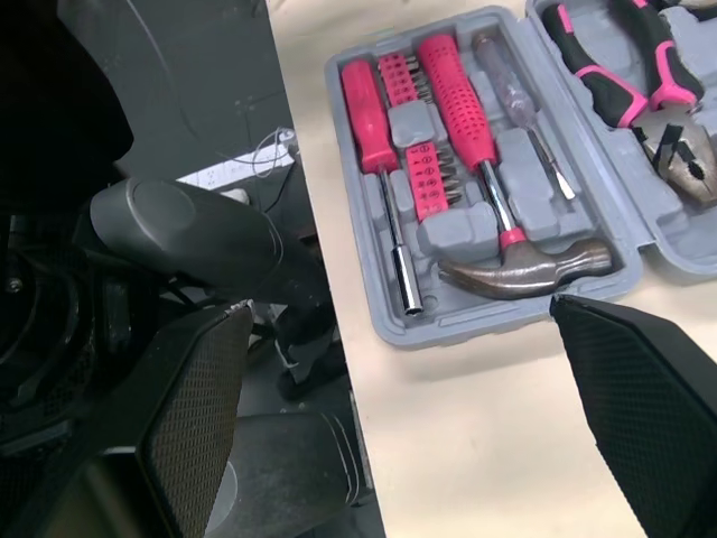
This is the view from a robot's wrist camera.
What's the distance to the hammer at pixel (x=527, y=262) from the camera position? 20.9 centimetres.
Which is the more faraway one, the spot at (x=389, y=67) or the spot at (x=663, y=230)? The spot at (x=389, y=67).
Which one is closer up, the spot at (x=493, y=230) or the spot at (x=184, y=368)? The spot at (x=184, y=368).
The spot at (x=519, y=254) — depth? 21.1 centimetres.
If I'm looking through this camera, how far away is the spot at (x=690, y=421)? 6.0 centimetres.
